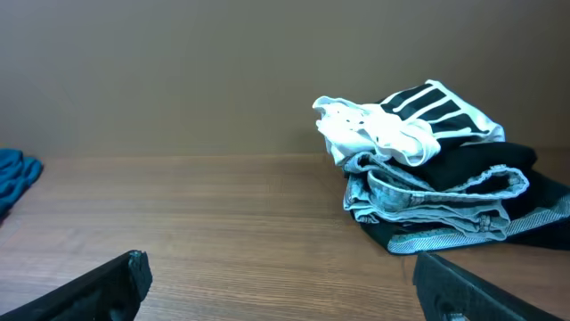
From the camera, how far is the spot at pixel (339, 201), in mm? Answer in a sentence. Looking through the camera, the spot at pixel (339, 201) is about 457 mm away.
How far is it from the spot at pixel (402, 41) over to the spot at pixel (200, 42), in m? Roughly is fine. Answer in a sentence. Going straight from the spot at pixel (402, 41) to the spot at pixel (200, 42) covers 0.37 m.
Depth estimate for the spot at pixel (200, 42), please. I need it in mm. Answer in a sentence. Measured from the camera, the spot at pixel (200, 42) is 558 mm away.
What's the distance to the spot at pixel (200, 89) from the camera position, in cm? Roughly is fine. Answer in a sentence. From the lens, the spot at pixel (200, 89) is about 61 cm away.
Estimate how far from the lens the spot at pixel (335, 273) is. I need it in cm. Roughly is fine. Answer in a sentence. The spot at pixel (335, 273) appears at a camera distance of 33 cm.
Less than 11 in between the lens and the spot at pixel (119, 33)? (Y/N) N.
